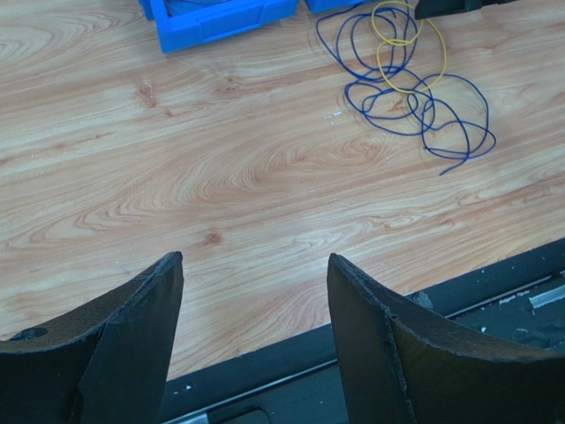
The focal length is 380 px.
<question>Measure the gap from the fingertips to the blue bin near 203,22.
(A) 119.0cm (B) 31.1cm (C) 76.1cm (D) 48.7cm</question>
<answer>B</answer>
